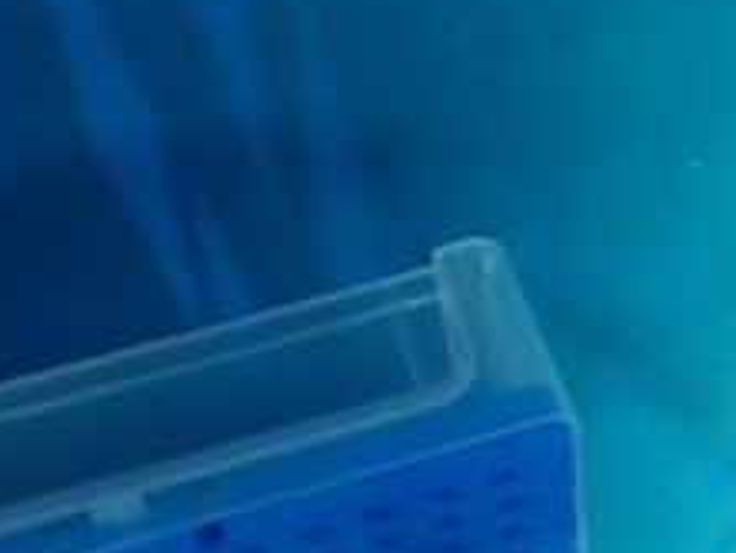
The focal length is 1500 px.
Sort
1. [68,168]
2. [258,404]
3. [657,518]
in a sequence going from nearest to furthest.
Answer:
1. [68,168]
2. [258,404]
3. [657,518]

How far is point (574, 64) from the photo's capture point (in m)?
0.20

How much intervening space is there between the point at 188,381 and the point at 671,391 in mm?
96

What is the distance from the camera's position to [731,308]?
10.10 inches

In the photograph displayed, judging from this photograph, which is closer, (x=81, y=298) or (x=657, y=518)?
(x=81, y=298)

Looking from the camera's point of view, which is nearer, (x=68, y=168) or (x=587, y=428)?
(x=68, y=168)

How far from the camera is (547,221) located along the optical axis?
227 millimetres

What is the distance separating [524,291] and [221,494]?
0.06 m

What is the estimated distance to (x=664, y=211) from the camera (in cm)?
23.2

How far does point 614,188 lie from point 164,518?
0.08m

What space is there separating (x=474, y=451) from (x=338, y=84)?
0.170 feet

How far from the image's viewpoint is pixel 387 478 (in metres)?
0.20

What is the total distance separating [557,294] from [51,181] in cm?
8.4

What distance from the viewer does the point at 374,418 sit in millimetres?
207

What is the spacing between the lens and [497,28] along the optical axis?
196mm

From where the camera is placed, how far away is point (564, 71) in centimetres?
20.4

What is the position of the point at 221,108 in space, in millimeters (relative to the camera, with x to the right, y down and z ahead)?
(-18, -21, 196)

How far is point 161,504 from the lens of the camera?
20.3 cm

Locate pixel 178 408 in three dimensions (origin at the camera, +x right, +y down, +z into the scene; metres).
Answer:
(-0.027, 0.019, 0.222)

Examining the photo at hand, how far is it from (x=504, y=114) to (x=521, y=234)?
2.6 cm

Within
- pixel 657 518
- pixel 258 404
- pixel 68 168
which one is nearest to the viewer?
pixel 68 168

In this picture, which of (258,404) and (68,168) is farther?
(258,404)

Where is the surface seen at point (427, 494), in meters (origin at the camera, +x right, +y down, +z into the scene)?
(0.008, 0.030, 0.209)
